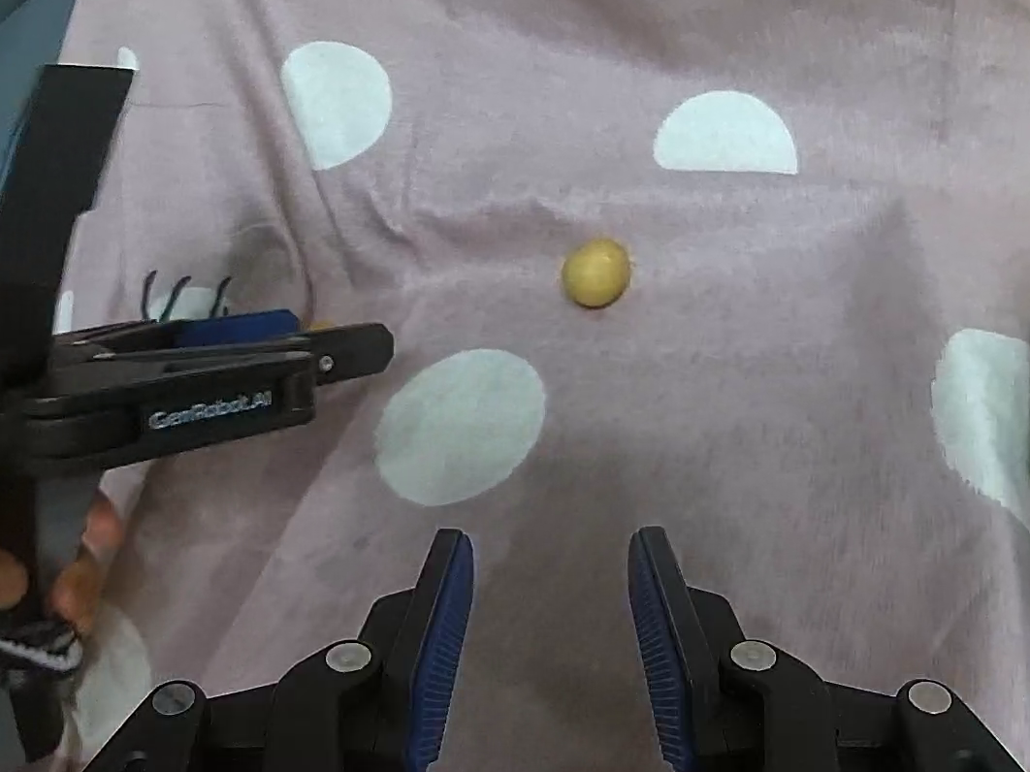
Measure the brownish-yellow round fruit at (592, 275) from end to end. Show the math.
Physical size ~ 2.7 cm
Edges: (564, 285), (629, 263)
Size in pixels = sqrt((629 - 564)**2 + (285 - 263)**2) = 69 px
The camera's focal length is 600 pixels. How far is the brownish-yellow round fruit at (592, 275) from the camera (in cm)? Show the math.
Distance from the camera = focal length * physical size / size in pixels = 600 * 2.7 / 69 = 23.5 cm
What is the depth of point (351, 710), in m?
0.069
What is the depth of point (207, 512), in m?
0.212
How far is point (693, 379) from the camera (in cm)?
20.5
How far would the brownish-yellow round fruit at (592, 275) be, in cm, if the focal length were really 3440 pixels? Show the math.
Distance from the camera = focal length * physical size / size in pixels = 3440 * 2.7 / 69 = 134.6 cm
